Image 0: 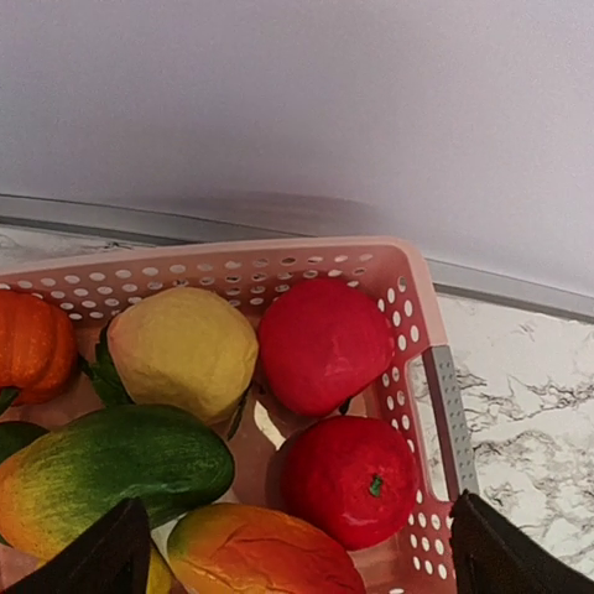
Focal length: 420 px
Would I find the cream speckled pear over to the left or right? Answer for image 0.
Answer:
left
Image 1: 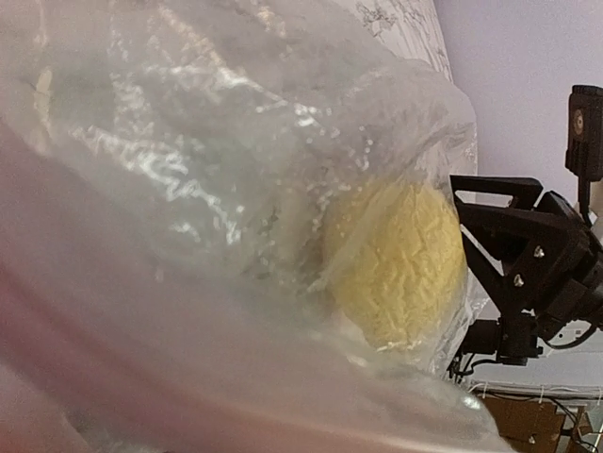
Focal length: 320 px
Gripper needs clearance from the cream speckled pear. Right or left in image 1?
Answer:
left
